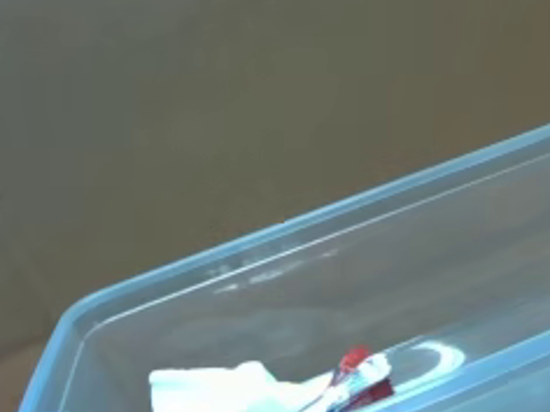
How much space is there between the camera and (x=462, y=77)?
0.611 m

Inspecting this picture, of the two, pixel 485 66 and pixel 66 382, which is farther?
pixel 485 66

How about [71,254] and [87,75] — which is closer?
[87,75]

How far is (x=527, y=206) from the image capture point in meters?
0.431

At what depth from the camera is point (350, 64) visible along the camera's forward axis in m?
0.599

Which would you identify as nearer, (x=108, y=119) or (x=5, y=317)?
(x=108, y=119)

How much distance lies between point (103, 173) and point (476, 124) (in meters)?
0.302

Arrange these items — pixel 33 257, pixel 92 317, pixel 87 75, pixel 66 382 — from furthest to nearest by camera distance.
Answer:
1. pixel 33 257
2. pixel 87 75
3. pixel 92 317
4. pixel 66 382

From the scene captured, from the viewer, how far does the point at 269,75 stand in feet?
1.960

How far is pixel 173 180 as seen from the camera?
2.036ft

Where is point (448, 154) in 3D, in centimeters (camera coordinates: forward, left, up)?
(63.5, -14.9, 4.4)

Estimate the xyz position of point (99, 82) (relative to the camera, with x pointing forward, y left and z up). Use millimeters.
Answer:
(590, 125, 91)

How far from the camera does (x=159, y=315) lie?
430 mm

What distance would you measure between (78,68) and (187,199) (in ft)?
0.415

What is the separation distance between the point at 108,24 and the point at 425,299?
0.306 meters

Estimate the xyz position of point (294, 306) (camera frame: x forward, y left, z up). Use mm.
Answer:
(442, -13, -57)

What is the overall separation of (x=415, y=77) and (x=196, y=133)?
7.07 inches

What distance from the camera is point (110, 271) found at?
0.643 metres

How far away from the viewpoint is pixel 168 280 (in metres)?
0.426

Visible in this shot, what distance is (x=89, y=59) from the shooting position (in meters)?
0.583

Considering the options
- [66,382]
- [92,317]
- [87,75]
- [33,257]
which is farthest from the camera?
[33,257]

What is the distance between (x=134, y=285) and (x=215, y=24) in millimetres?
239
